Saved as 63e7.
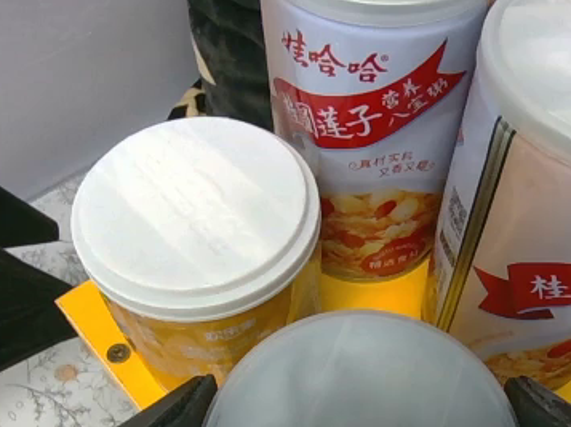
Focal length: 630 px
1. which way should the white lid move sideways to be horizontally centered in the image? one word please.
right
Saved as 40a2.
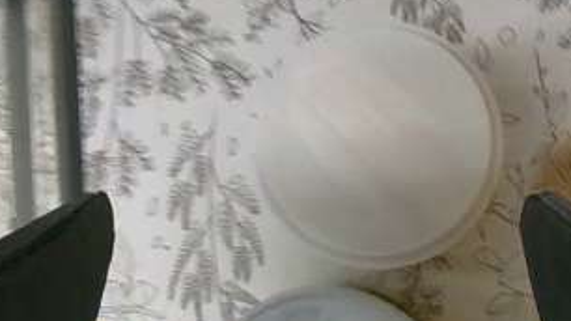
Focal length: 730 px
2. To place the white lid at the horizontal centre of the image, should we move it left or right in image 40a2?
left
